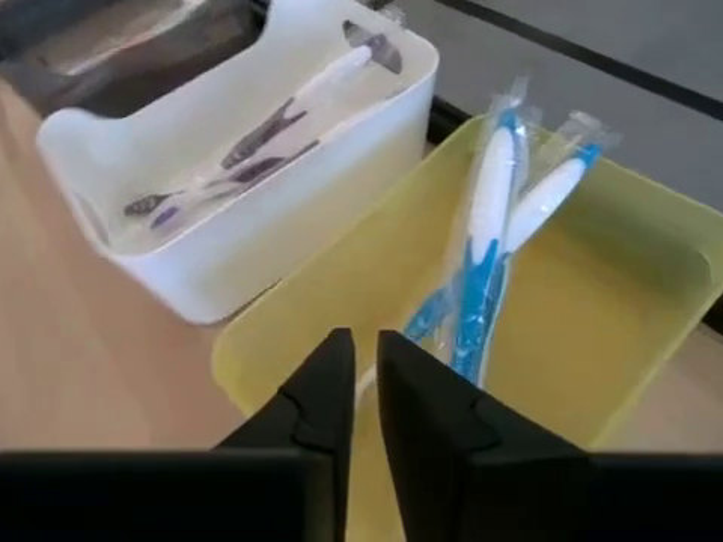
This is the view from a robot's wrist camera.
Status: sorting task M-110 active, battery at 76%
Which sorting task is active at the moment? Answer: The active sorting task is M-110.
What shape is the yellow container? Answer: It is roughly rectangular with rounded corners.
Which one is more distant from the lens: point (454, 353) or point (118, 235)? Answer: point (118, 235)
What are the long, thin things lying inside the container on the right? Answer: They are blue and white toothbrushes in clear plastic wrappers.
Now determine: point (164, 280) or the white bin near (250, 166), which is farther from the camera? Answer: the white bin near (250, 166)
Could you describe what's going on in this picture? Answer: A dark gripper is reaching over a yellow bin that holds wrapped blue and white toothbrushes. Next to it, a white bin holds purple and white toothbrushes, and there is a tan surface on the left.
